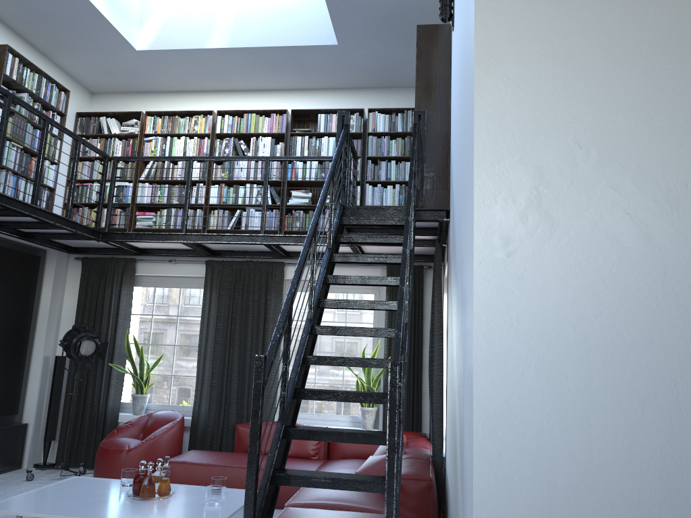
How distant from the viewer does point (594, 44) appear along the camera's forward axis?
2119mm

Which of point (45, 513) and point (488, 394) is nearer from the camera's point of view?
point (488, 394)

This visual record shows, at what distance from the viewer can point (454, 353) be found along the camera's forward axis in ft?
11.2

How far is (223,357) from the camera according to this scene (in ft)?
21.9

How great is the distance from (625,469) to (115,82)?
711 cm

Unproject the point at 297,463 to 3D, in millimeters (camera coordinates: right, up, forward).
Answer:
(-444, -2127, 5576)

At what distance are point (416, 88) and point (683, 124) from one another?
122 inches

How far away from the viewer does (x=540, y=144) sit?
2.07 metres

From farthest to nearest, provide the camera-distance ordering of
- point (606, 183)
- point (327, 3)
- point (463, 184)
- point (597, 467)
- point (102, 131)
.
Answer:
point (102, 131) → point (327, 3) → point (463, 184) → point (606, 183) → point (597, 467)

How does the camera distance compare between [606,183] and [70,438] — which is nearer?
[606,183]

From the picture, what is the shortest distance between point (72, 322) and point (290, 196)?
2.99m

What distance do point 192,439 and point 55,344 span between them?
2036 mm

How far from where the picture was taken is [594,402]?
1.88 m

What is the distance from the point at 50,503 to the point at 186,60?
15.0 ft

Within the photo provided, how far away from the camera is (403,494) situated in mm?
4002

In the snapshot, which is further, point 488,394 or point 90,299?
point 90,299

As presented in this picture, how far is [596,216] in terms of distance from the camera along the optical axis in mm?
1996

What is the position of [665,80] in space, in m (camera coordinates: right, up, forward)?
(1.10, 0.53, 2.06)

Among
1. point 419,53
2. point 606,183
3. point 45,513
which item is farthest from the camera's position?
point 419,53

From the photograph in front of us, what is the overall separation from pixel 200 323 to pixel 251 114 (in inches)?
99.9

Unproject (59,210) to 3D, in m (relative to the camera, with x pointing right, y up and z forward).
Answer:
(-3.37, 0.29, 7.04)

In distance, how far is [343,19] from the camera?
574 centimetres

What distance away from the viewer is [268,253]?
22.6 feet
